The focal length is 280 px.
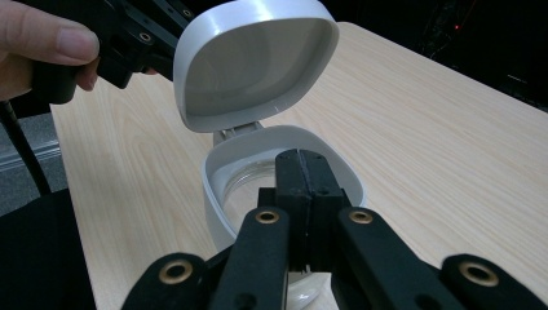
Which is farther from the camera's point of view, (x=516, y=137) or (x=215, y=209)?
(x=516, y=137)

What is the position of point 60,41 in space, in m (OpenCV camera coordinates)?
(-0.094, -0.050, 0.123)

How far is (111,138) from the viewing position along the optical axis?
30.1 centimetres

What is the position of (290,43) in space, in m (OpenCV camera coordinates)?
(0.009, -0.062, 0.156)

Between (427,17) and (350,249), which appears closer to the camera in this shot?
(350,249)

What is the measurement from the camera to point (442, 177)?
299 mm

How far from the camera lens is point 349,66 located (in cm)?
47.4

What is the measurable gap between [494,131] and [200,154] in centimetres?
38.2

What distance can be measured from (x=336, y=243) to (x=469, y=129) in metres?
0.39

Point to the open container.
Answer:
(215,187)

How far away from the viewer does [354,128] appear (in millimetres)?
348

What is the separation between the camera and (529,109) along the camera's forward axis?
42.4cm

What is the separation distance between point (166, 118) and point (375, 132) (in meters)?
0.25

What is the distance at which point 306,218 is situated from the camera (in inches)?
3.09

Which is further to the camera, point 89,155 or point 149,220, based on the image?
point 89,155

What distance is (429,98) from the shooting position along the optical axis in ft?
1.38

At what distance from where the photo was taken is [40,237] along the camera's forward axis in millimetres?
280

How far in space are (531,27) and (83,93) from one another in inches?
70.69
